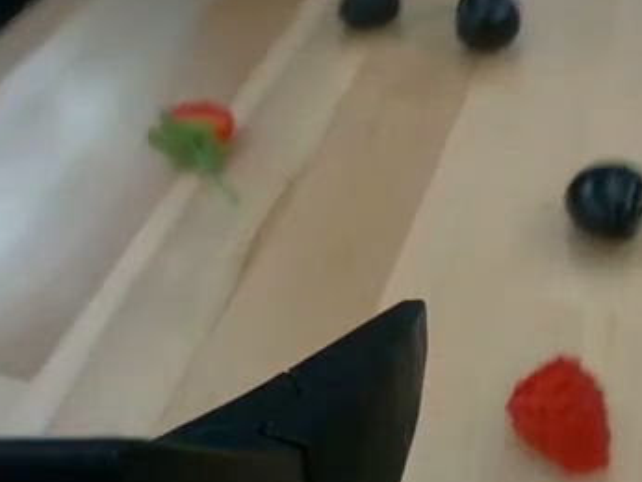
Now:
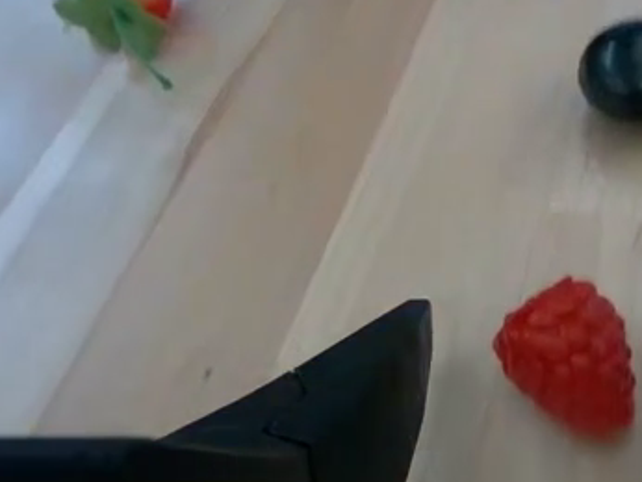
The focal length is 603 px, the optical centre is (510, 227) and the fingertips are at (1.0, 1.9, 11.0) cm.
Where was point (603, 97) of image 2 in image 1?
[584, 218]
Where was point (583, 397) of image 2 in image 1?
[575, 445]
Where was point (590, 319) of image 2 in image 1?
[579, 385]
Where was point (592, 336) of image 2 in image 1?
[580, 398]
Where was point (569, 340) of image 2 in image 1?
[563, 401]
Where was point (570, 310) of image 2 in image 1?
[564, 378]
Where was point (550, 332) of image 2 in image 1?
[549, 395]
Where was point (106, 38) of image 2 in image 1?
[182, 160]
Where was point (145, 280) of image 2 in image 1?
[216, 359]
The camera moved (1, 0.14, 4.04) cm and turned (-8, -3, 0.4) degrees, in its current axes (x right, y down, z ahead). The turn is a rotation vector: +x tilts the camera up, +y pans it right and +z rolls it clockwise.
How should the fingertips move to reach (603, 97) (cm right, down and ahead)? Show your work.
In image 1: (584, 218)
Lens distortion: small
Corrected for the turn = (584, 218) rotated by (8, 3, -0.4) degrees = (617, 132)
Shift in y = 132 - 97 = 35 px
Pixels from centre = 132 - 227 = -95 px
Depth = (focal length · move down - pixels from centre · move ahead) / shift = (603 · 0.14 - (-95) · 4.04) / 35 = (84.42 - (-383.8)) / 35 = 468.22 / 35 = 13.4 cm
Right of the camera = (x - centre x) · depth / focal length = (603 - 510) · 13.4 / 603 = 2.1 cm
Down from the camera = (y - centre y) · depth / focal length = (97 - 227) · 13.4 / 603 = -2.9 cm
From the fingertips = (right, down, depth) - fingertips = (2.1, -2.9, 13.4) - (1.0, 1.9, 11.0) = (1.1, -4.8, 2.4) cm
Between the fingers? no
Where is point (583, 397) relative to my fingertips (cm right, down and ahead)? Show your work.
In image 1: (575, 445)
Lens distortion: small
Corrected for the turn = (575, 445) rotated by (8, 3, -0.4) degrees = (605, 354)
Shift in y = 354 - 397 = -43 px
Pixels from centre = 354 - 227 = 127 px
Depth = (focal length · move down - pixels from centre · move ahead) / shift = (603 · 0.14 - 127 · 4.04) / (-43) = (84.42 - 513.08) / (-43) = -428.66 / (-43) = 10.0 cm
Right of the camera = (x - centre x) · depth / focal length = (583 - 510) · 10.0 / 603 = 1.2 cm
Down from the camera = (y - centre y) · depth / focal length = (397 - 227) · 10.0 / 603 = 2.8 cm
From the fingertips = (right, down, depth) - fingertips = (1.2, 2.8, 10.0) - (1.0, 1.9, 11.0) = (0.2, 0.9, -1.0) cm
Between the fingers? yes
